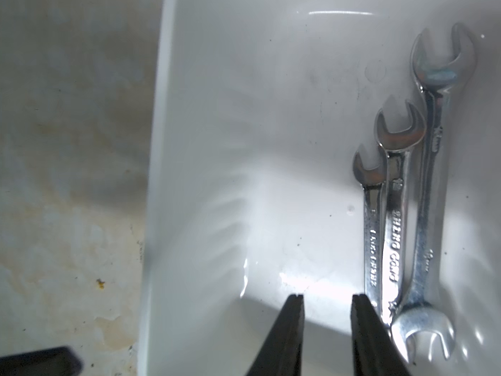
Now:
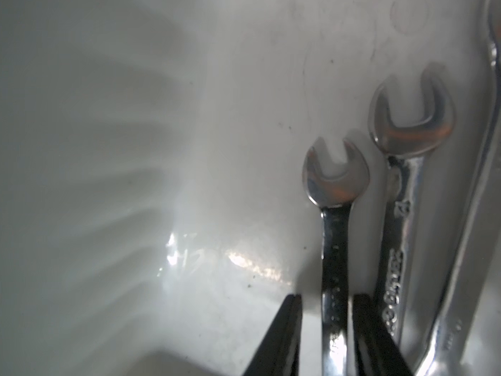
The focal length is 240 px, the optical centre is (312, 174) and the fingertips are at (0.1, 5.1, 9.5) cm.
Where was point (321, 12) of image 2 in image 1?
[327, 78]
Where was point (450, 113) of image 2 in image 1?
[421, 122]
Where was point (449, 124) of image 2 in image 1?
[422, 129]
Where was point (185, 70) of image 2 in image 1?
[259, 119]
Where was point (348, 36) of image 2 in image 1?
[343, 88]
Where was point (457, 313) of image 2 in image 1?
[428, 246]
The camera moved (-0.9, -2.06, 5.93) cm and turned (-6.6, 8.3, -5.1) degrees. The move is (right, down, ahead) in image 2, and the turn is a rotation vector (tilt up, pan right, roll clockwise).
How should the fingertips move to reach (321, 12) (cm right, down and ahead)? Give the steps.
In image 1: (327, 78)
Lens distortion: small
Corrected for the turn = (327, 78) rotated by (6.6, -8.3, 5.1) degrees = (302, 45)
Shift in y = 45 − 12 = 33 px
Pixels from centre = 45 − 174 = -129 px
Depth = (focal length × move down − pixels from centre × move ahead) ÷ shift = (240 × (-2.06) − (-129) × 5.93) ÷ 33 = (-494.4 − (-764.97)) ÷ 33 = 270.57 ÷ 33 = 8.2 cm
Right of the camera ≈ 0.3 cm
Down from the camera ≈ -5.2 cm
Offset = (right, down, depth) − fingertips = (0.3, -5.2, 8.2) − (0.1, 5.1, 9.5) = (0.2, -10.3, -1.3) cm
If I closed now, would that point be between the fingertips? no
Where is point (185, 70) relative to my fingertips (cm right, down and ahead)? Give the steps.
In image 1: (259, 119)
Lens distortion: small
Corrected for the turn = (259, 119) rotated by (6.6, -8.3, 5.1) degrees = (225, 79)
Shift in x = 225 − 185 = 40 px
Pixels from centre = 225 − 312 = -87 px
Depth = (focal length × move right − pixels from centre × move ahead) ÷ shift = (240 × (-0.9) − (-87) × 5.93) ÷ 40 = (-216 − (-515.91)) ÷ 40 = 299.91 ÷ 40 = 7.5 cm
Right of the camera ≈ -4.0 cm
Down from the camera ≈ -3.0 cm
Offset = (right, down, depth) − fingertips = (-4.0, -3.0, 7.5) − (0.1, 5.1, 9.5) = (-4.1, -8.1, -2.0) cm
If I closed now, would that point be between the fingertips? no
